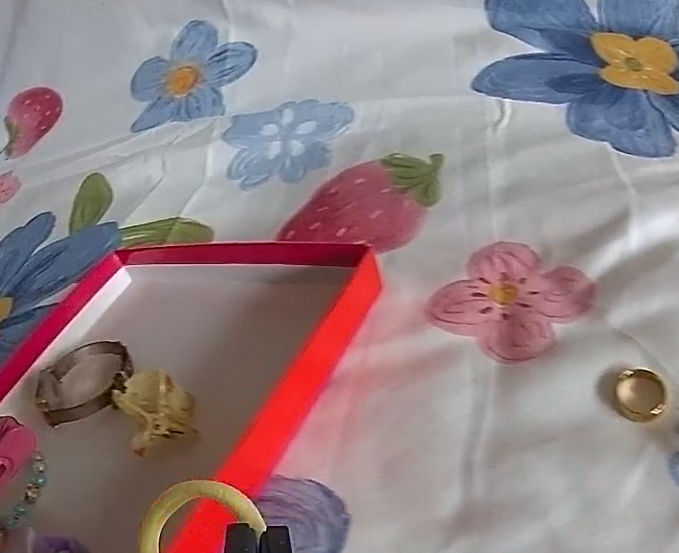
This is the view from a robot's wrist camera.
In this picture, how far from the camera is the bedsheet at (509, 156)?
0.353 m
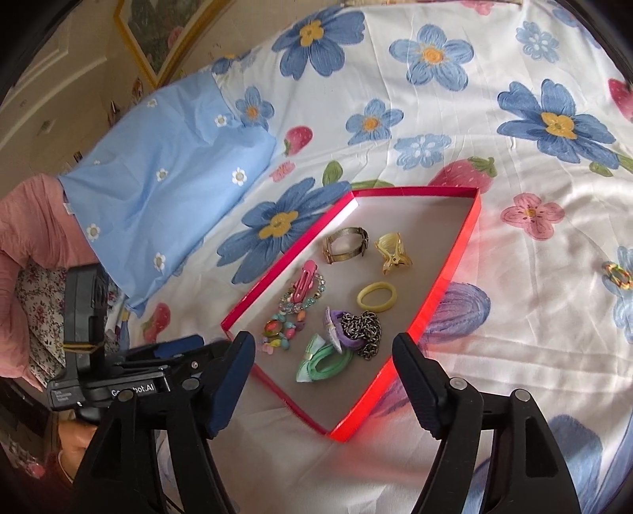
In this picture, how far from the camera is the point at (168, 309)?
0.410 m
